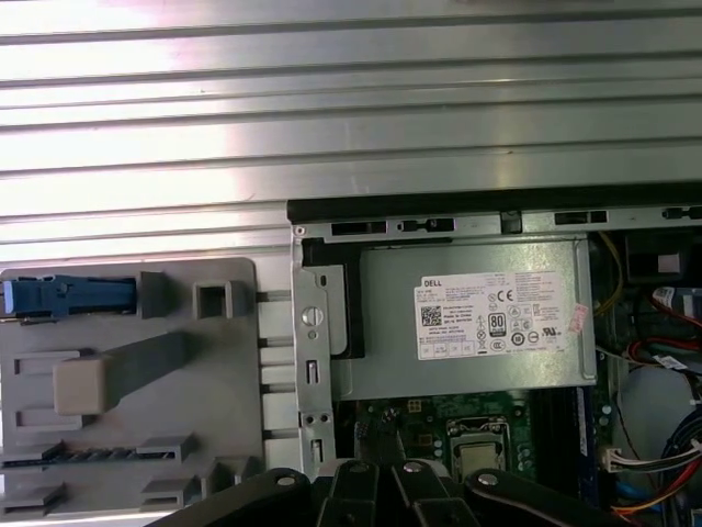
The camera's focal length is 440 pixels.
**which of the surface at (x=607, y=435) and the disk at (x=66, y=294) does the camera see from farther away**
surface at (x=607, y=435)

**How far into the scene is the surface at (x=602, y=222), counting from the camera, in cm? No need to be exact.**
22

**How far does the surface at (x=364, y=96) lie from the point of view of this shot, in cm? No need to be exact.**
39

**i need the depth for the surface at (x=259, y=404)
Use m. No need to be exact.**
0.37

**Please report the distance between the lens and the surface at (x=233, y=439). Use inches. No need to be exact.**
14

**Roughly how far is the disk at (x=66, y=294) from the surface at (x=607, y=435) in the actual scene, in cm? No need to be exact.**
42

